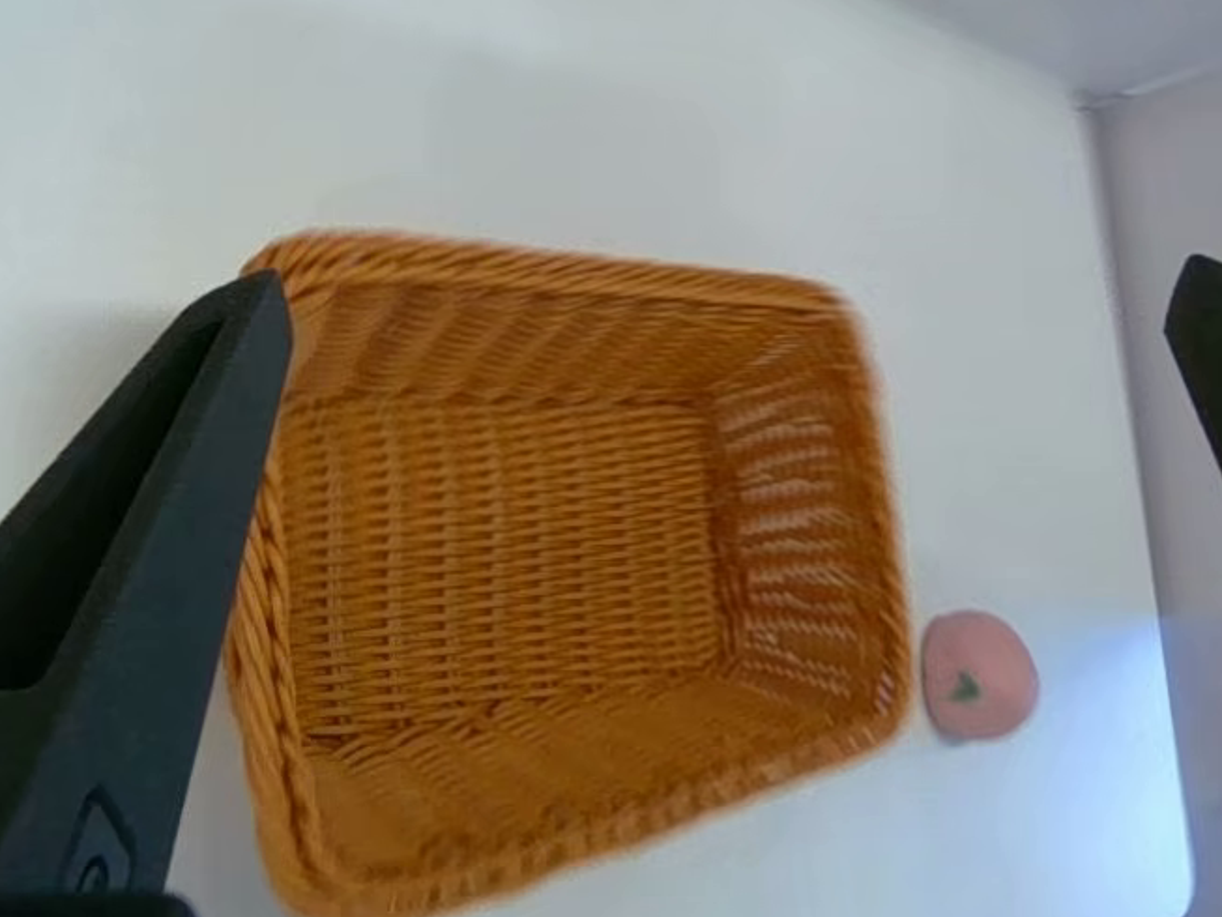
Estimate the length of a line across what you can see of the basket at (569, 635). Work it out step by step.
Physical size ≈ 19.9 cm
Opposite edges: (513, 249), (596, 852)
Apparent size = sqrt((596 - 513)^2 + (852 - 249)^2) = 609 px
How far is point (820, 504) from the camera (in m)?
0.537
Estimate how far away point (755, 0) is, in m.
0.694
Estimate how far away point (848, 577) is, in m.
0.527
